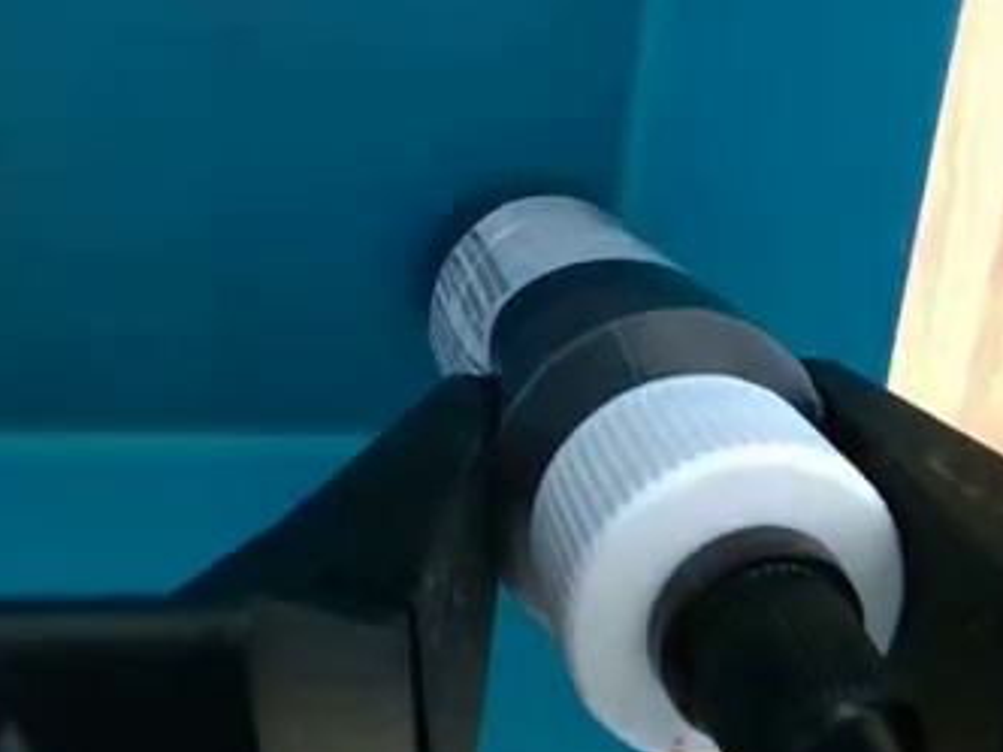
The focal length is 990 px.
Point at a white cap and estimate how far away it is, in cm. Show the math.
Location: (693, 463)
Edges: (560, 640), (848, 462)
Size in the image = sqrt((848 - 560)^2 + (640 - 462)^2) = 339 px
Physical size ≈ 2.7 cm
Depth = focal length * physical size / size in the image = 990 * 2.7 / 339 = 7.9 cm
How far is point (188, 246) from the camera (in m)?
0.139
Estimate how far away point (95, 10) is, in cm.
12.7
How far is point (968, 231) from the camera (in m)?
0.175
